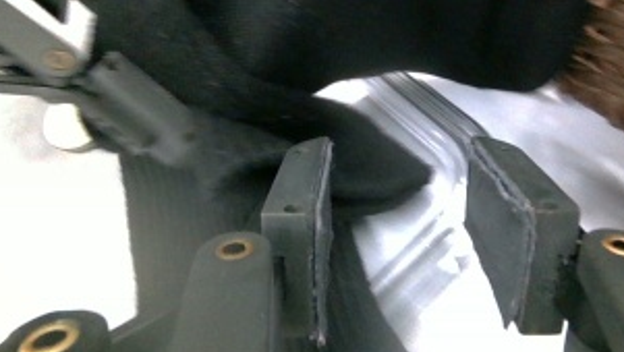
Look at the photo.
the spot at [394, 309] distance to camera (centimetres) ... 12.8
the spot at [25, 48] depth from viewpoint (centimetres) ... 11.7
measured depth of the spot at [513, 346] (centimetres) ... 11.6
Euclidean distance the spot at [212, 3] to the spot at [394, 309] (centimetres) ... 9.7
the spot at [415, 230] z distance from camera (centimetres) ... 13.6
